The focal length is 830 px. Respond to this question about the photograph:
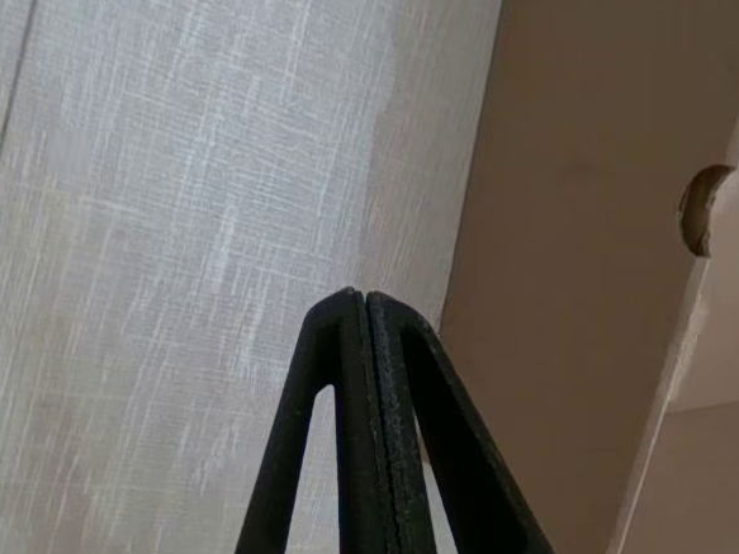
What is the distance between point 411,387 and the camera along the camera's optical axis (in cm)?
11.2

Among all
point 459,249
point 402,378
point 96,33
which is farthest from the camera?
point 459,249

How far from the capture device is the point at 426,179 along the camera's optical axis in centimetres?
34.0

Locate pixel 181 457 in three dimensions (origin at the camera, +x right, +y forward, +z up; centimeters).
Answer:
(-7.4, 31.6, -7.1)

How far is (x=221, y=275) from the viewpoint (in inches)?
11.95

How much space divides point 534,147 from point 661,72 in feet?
0.188

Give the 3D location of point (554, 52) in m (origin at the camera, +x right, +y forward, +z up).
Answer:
(0.065, 0.310, 0.079)

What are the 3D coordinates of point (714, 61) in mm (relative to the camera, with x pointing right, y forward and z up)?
(99, 255, 62)

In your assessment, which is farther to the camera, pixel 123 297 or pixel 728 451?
pixel 728 451

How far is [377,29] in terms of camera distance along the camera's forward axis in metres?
0.310

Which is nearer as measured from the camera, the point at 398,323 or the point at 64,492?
the point at 398,323

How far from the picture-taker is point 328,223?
1.058ft

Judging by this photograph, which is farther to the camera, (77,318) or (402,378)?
(77,318)

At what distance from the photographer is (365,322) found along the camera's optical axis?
0.113m

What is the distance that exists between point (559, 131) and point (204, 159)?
0.414 ft

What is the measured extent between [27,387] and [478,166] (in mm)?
194

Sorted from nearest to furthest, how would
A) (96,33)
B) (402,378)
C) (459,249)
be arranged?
(402,378) → (96,33) → (459,249)

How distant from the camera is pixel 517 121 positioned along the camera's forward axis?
1.070 feet

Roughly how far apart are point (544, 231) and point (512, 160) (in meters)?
0.034

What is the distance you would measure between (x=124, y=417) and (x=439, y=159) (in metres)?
0.159

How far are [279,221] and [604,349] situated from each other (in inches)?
4.87

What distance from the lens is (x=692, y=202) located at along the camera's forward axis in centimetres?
26.0

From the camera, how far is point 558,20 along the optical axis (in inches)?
12.21
